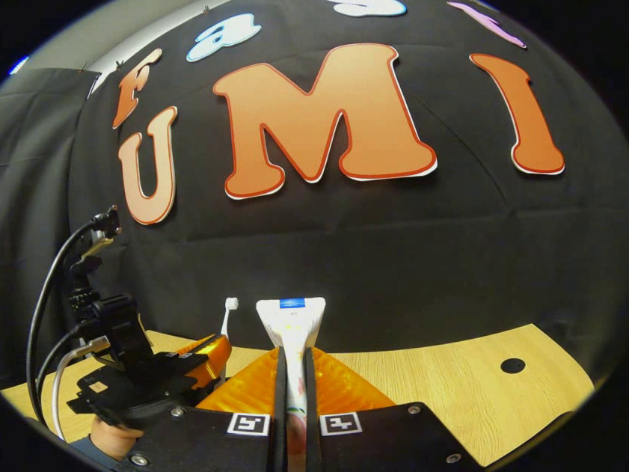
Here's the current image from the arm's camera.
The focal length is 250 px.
Depth of the toothpaste at (292, 329) from the viewer (mm)? A rough figure will do. Format: JSON
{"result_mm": 137}

Give me the range from the camera to the spot at (348, 230). Measure in mm. A rough figure will do. Format: JSON
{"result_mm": 367}

which is nearer, the spot at (146, 215) or the spot at (439, 249)
Format: JSON
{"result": "spot at (439, 249)"}

